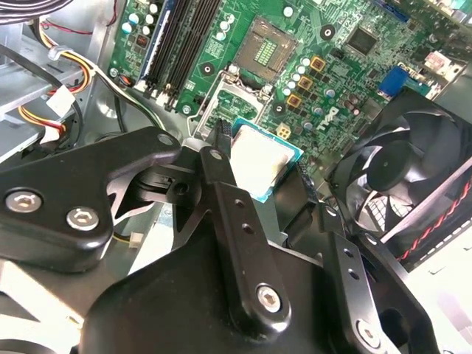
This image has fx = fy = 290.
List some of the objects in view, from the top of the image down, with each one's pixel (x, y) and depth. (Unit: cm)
green computer motherboard: [325, 63], 25.2 cm
black cooling fan: [414, 144], 18.8 cm

